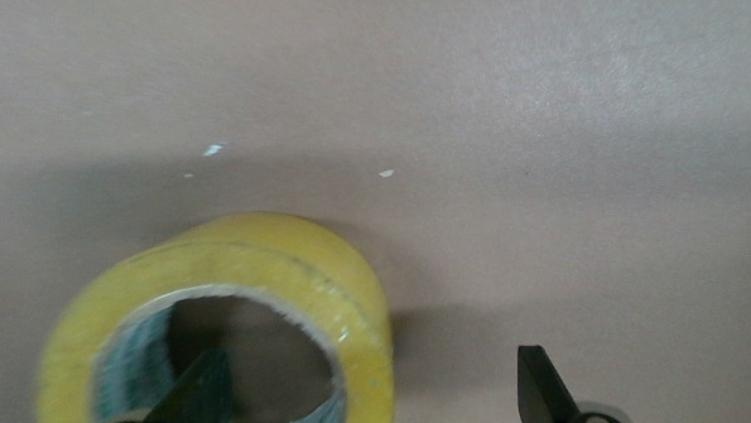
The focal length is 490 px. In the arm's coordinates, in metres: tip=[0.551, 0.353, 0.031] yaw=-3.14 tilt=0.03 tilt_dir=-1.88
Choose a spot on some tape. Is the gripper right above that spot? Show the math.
Tape: pixel (342, 291)
Spot straight below the gripper: (374, 356)
Error right in the picture: about -0.008 m
Error up in the picture: about 0.028 m
Picture right, in the arm's axes = (cos(yaw), sin(yaw)) = (cos(-3.14), sin(-3.14)) = (-1.000, -0.002)
Picture up, in the arm's axes = (-sin(yaw), cos(yaw)) = (0.002, -1.000)
Move = error right * picture right + error up * picture up = -0.008 * (-1.000, -0.002) + 0.028 * (0.002, -1.000) = (0.008, -0.028) m
Goal = tip + move = (0.551, 0.353) + (0.008, -0.028) = (0.559, 0.325) m
Distance to move = sqrt(0.008^2 + (-0.028)^2) = 0.029 m
Lined up (within 0.02 m)? 0.029 >= 0.02, so no
